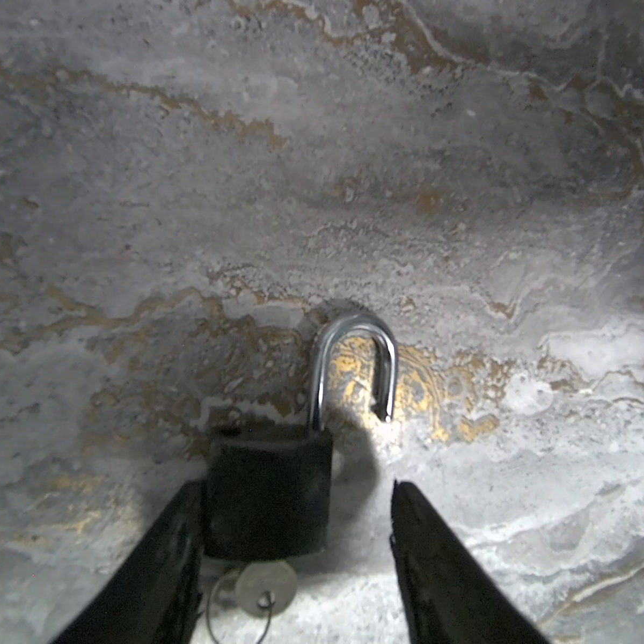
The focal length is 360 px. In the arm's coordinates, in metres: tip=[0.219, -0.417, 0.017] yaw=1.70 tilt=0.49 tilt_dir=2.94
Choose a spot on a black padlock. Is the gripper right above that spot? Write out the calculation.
Black padlock: pixel (268, 477)
Spot straight below the gripper: (298, 510)
Gap right in the image ≈ -0.008 m
Gap up in the image ≈ 0.010 m
Image right, in the arm's axes = (cos(yaw), sin(yaw)) = (cos(1.70), sin(1.70)) = (-0.129, 0.992)
Image up, in the arm's axes = (-sin(yaw), cos(yaw)) = (-0.992, -0.129)
Move = gap right × image right + gap up × image up = -0.008 × (-0.129, 0.992) + 0.010 × (-0.992, -0.129) = (-0.009, -0.009) m
Goal = tip + move = (0.219, -0.417) + (-0.009, -0.009) = (0.210, -0.426) m
Distance to move = √((-0.009)² + (-0.009)²) = 0.013 m
Lined up (within 0.02 m)? 0.013 < 0.02, so yes
